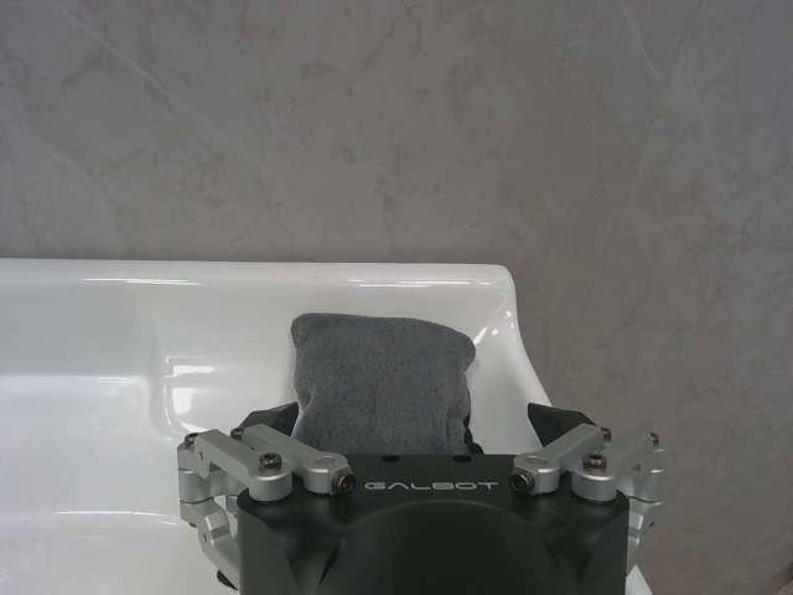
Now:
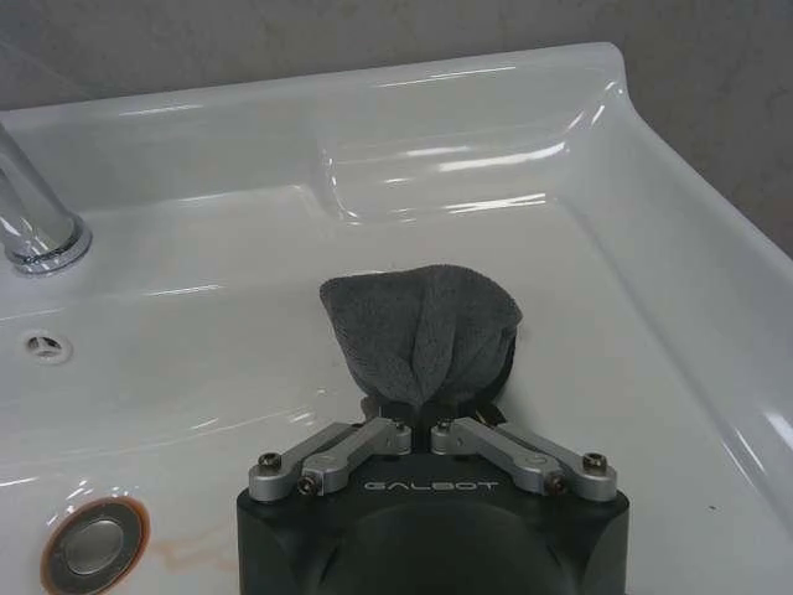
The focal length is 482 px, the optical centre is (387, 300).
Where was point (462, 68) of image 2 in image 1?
[338, 276]
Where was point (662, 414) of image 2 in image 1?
out of view
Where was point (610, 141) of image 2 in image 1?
[490, 383]
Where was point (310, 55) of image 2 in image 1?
[167, 240]
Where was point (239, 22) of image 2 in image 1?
[83, 200]
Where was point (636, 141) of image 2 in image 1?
[517, 391]
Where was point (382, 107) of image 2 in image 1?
[238, 307]
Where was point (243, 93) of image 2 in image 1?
[75, 273]
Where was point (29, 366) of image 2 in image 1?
out of view
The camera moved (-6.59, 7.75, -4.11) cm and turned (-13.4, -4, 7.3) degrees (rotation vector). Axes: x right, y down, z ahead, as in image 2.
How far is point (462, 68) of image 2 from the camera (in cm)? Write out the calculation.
Same point in image 1: (338, 276)
Lens distortion: small
Corrected for the turn = (338, 276) rotated by (13.4, 4, -7.3) degrees = (361, 165)
Parallax in x = 361 − 462 = -101 px
Pixels from centre = 361 − 387 = -26 px
Depth = (focal length × move right − pixels from centre × move ahead) ÷ parallax = (482 × (-6.59) − (-26) × (-4.11)) ÷ (-101) = (-3176.38 − 106.86) ÷ (-101) = -3283.24 ÷ (-101) = 32.5 cm
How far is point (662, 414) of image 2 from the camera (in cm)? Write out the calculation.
Same point in image 1: out of view, so can't triangulate
Depth by eye ≈ 21.5 cm
